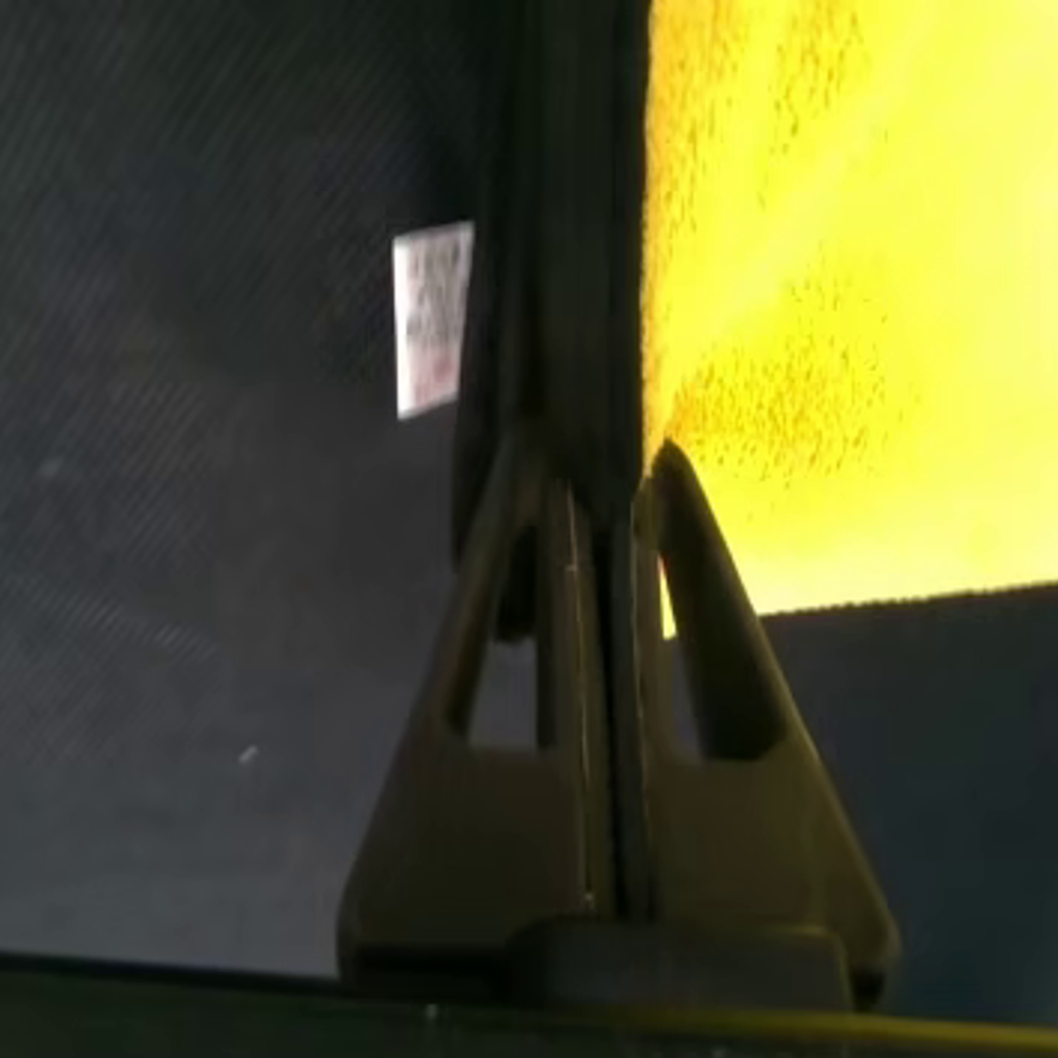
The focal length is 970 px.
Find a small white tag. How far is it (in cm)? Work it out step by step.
Position in the image: (431, 318)
Opposite edges: (433, 228), (433, 407)
Apparent span = 407 - 228 = 179 px
Actual span ≈ 2.8 cm
Depth = focal length * actual span / apparent span = 970 * 2.8 / 179 = 15.2 cm
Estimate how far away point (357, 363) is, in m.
0.151
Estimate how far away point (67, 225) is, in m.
0.137
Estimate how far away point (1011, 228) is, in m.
0.145
